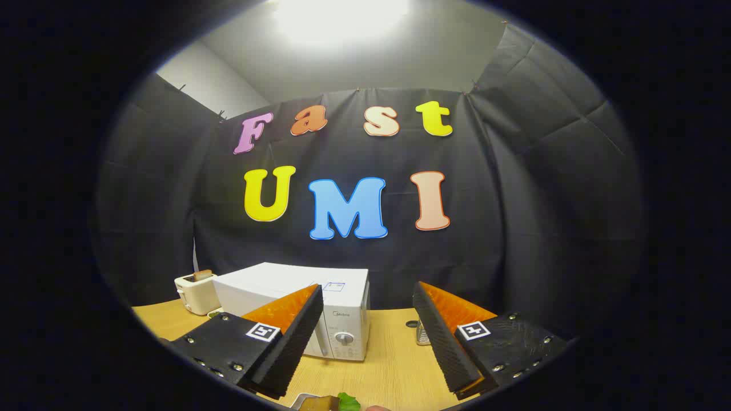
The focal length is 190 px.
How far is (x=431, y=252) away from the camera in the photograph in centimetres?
74.0

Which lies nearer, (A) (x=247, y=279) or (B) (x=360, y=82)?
(A) (x=247, y=279)

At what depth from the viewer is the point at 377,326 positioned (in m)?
0.55

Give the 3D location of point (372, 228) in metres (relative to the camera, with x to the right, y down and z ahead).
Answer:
(0.004, 0.076, 0.779)

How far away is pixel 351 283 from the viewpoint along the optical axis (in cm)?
43.8

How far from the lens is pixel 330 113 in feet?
2.87

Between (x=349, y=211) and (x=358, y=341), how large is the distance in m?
0.59

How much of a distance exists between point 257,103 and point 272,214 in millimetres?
2008

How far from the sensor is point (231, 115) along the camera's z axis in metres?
1.26

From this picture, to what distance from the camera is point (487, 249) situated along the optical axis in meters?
0.67

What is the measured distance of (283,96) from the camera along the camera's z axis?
70.48 inches

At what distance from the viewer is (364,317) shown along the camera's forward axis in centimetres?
36.5

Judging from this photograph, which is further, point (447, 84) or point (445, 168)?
point (447, 84)

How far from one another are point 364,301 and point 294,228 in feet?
1.83

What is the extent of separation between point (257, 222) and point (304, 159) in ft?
1.44

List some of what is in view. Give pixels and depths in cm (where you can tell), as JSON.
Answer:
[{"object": "light wooden tabletop", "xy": [388, 371]}, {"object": "boxy white microwave", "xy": [305, 278], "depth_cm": 47.1}, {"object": "cream toaster", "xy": [195, 293]}, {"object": "food", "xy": [334, 403]}, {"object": "small shiny metal container", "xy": [422, 334]}]

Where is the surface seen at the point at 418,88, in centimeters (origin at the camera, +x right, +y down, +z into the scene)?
(29.3, -87.8, 87.5)

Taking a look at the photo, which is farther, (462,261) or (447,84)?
(447,84)
